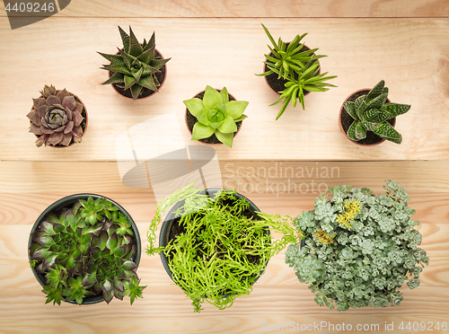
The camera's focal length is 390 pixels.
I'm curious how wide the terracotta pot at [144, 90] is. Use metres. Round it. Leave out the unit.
0.06
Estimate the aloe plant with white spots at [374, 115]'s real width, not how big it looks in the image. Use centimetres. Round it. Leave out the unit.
6
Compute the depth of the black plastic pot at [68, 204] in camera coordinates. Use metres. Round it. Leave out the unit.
0.41
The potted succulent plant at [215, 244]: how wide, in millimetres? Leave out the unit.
148
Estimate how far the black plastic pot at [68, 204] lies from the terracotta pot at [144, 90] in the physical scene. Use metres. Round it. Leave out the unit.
0.14
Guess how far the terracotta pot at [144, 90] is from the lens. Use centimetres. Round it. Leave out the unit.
42
